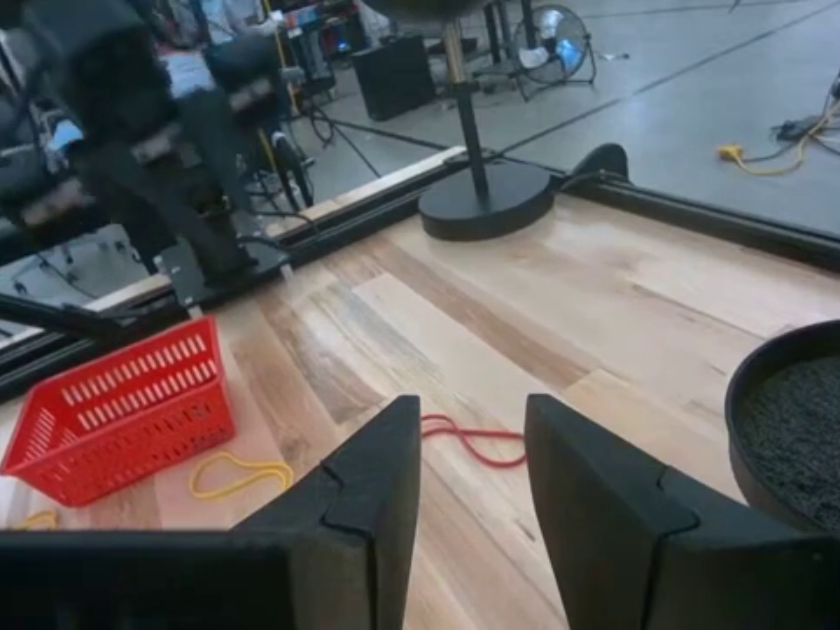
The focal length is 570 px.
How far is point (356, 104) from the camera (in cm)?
531.8
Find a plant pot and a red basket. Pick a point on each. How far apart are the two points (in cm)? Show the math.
Plant pot: at (825, 392), depth ≈ 22.0 cm
Red basket: at (90, 410), depth ≈ 47.1 cm
Gap in the image plane ≈ 43.7 cm
Depth gap = 47.1 - 22.0 = 25.1 cm
Distance = √(gap in the image plane² + depth gap²) = √(43.7² + 25.1²) = 50.4 cm
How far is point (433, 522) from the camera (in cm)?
32.2
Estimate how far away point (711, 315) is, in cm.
41.1
